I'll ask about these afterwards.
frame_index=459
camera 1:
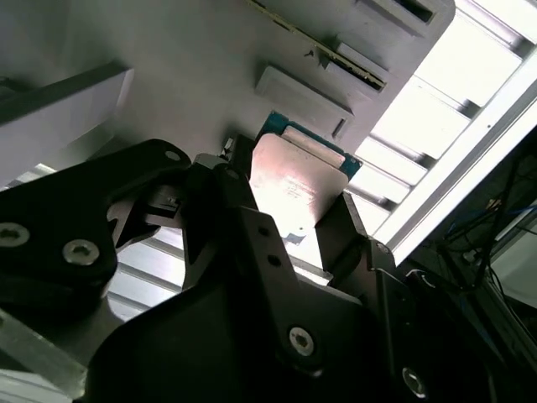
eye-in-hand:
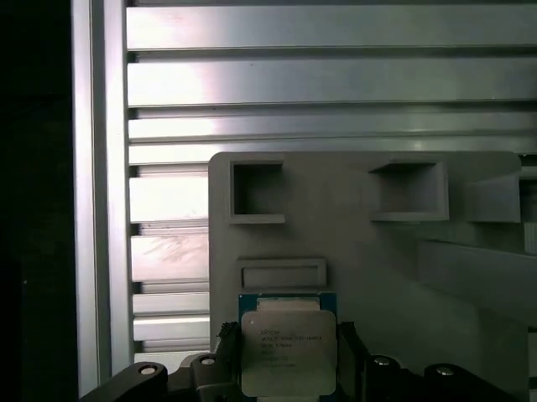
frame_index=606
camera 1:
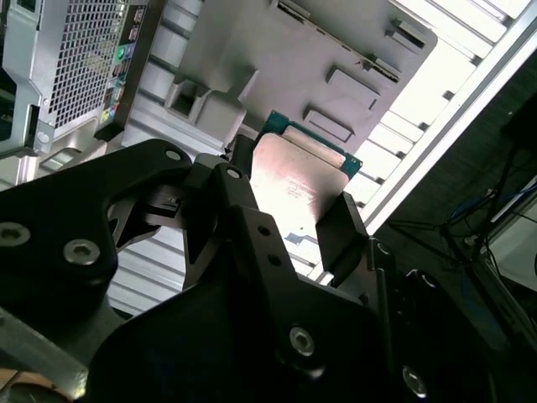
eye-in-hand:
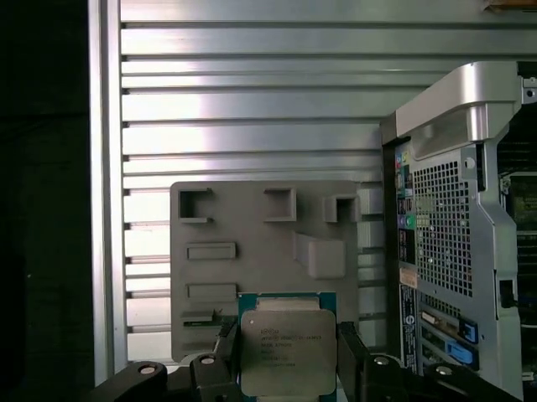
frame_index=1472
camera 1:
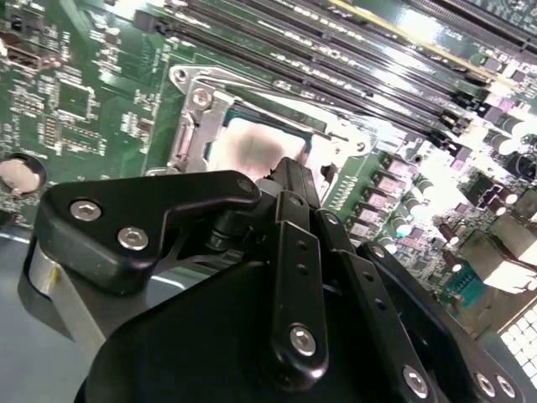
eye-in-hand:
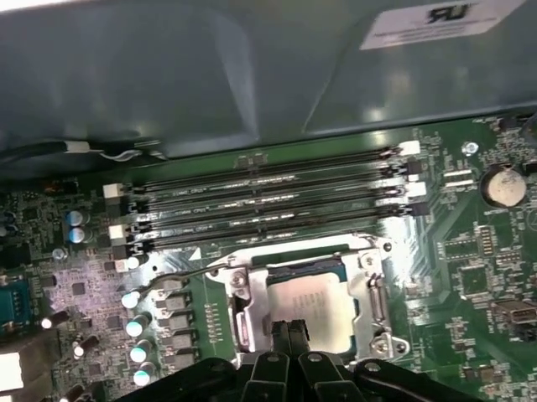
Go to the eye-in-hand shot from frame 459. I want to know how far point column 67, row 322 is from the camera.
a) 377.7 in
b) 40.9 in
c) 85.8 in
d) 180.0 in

b

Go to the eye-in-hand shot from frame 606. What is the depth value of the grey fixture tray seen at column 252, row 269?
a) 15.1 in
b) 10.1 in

a

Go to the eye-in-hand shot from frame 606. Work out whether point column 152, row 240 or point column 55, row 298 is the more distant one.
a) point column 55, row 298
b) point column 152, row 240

a

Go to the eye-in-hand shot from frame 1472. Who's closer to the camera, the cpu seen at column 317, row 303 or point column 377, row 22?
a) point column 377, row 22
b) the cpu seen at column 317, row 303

a

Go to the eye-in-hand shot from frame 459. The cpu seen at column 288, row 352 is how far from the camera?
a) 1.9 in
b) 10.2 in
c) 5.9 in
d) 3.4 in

c

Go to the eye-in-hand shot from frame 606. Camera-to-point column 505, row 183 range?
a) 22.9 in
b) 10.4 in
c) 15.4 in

c

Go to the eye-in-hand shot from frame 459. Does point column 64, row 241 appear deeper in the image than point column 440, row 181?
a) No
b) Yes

b

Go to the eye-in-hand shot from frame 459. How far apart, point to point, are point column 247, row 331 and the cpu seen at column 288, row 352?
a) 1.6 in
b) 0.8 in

b

